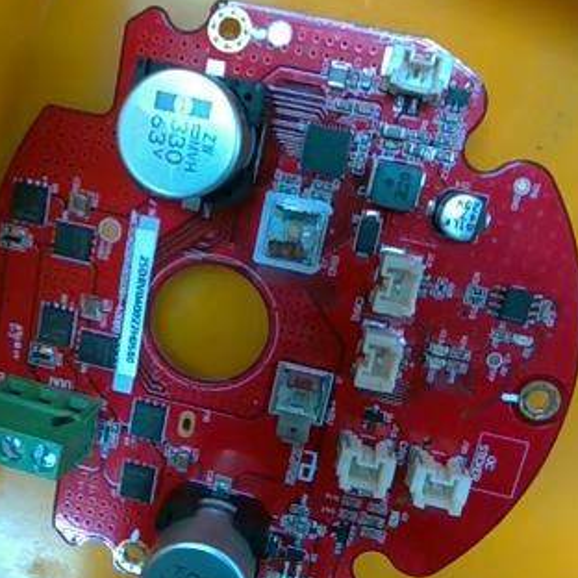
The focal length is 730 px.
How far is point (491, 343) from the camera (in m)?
0.11
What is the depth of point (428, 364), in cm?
10.8
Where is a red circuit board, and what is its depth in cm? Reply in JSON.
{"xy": [460, 375], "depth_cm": 10.8}
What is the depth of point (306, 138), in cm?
10.3
